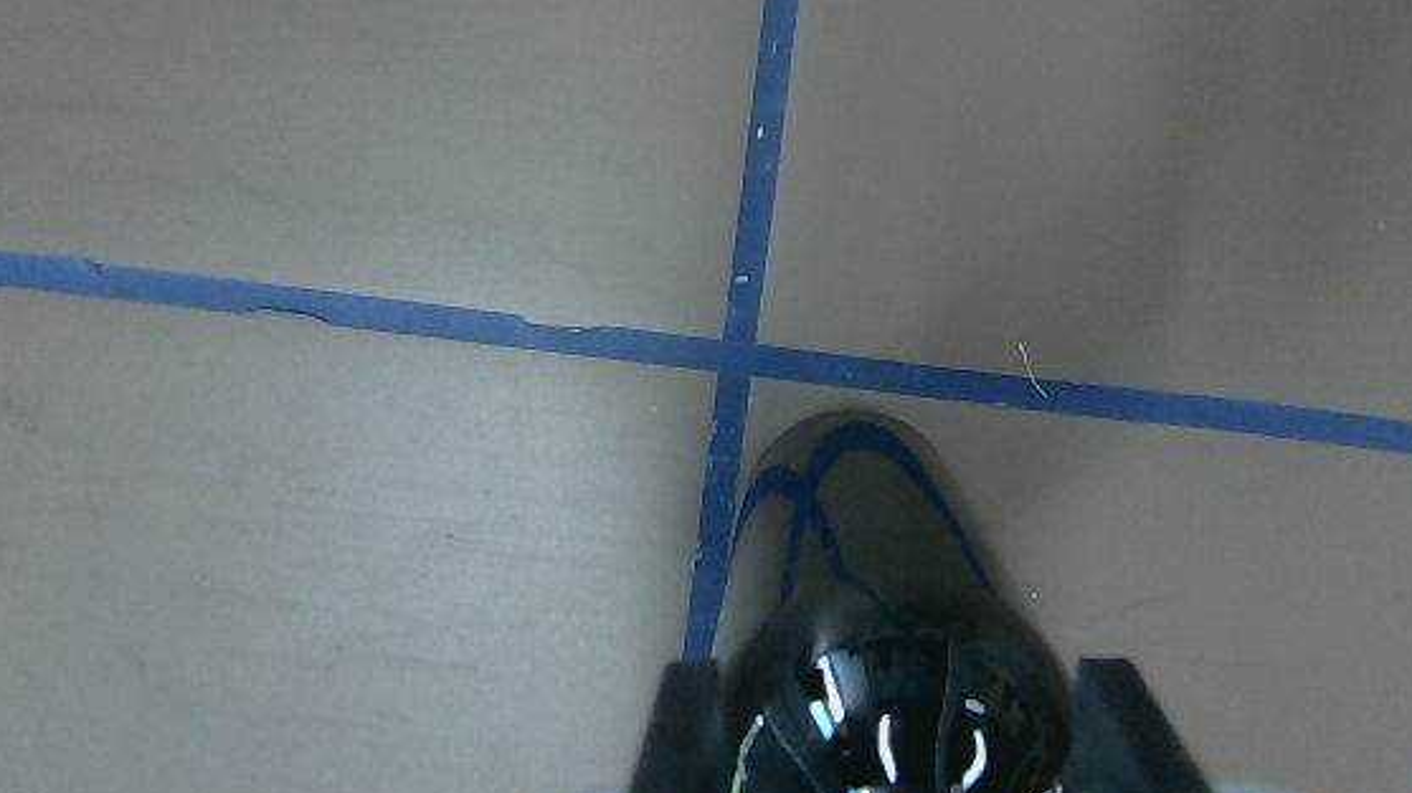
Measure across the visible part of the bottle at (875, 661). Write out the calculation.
Actual size ≈ 5.6 cm
Opposite edges: (731, 661), (1055, 661)
Apparent size = 1055 - 731 = 324 px
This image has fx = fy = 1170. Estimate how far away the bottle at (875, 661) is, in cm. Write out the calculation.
Depth = focal length × actual size / apparent size = 1170 × 5.6 / 324 = 20.2 cm
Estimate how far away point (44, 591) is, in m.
0.356
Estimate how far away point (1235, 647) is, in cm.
36.3
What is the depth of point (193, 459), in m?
0.352
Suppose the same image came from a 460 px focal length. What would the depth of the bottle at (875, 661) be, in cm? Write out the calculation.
Depth = focal length × actual size / apparent size = 460 × 5.6 / 324 = 8.0 cm
